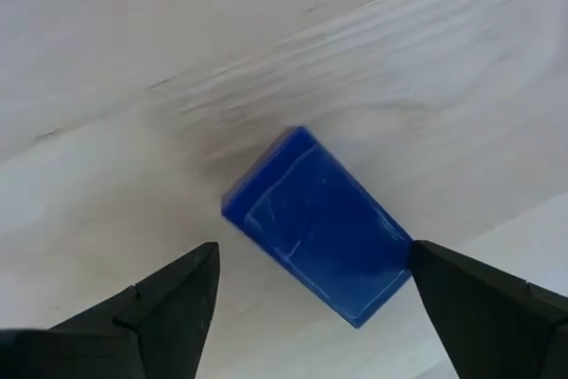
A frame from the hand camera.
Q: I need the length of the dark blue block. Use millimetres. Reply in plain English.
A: It comes to about 59 mm.
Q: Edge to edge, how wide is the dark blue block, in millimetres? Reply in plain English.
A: About 32 mm, judging by the image.
